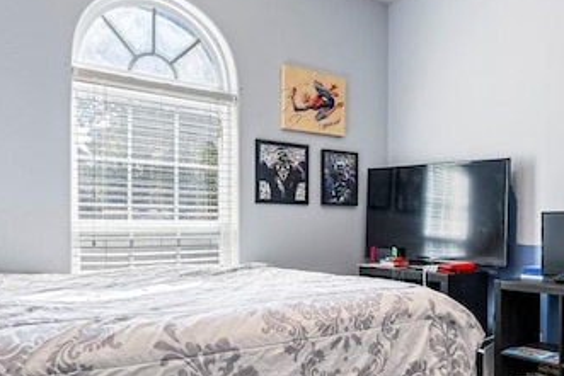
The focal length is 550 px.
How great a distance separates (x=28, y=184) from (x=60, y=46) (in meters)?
0.70

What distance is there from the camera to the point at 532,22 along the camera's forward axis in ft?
10.4

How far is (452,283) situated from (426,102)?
1.40 m

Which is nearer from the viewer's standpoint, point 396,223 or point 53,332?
point 53,332

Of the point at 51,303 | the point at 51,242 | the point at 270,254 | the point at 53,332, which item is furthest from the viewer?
the point at 270,254

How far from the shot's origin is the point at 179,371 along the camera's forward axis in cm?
135

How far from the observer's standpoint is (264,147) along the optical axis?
141 inches

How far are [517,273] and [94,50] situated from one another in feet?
8.88

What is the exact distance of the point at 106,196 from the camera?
3.14 meters

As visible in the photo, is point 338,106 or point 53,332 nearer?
point 53,332

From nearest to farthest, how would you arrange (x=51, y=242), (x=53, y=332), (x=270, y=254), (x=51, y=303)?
(x=53, y=332)
(x=51, y=303)
(x=51, y=242)
(x=270, y=254)

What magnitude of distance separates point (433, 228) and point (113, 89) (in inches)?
80.5

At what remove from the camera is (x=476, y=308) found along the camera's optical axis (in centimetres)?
321

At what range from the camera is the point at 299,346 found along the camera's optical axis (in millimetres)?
1549

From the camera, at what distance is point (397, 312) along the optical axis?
1.81m

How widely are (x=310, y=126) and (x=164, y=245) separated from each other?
1.24 m

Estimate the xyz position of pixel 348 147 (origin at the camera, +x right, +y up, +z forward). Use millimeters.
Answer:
(491, 289, 3948)

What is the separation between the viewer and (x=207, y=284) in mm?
2287

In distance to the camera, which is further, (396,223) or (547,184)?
(396,223)

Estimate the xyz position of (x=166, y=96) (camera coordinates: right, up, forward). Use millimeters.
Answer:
(-638, 517, 3350)

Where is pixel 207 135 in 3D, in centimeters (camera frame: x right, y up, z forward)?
(-43, 31, 349)

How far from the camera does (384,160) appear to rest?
4122mm

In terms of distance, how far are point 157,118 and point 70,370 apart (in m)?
2.27
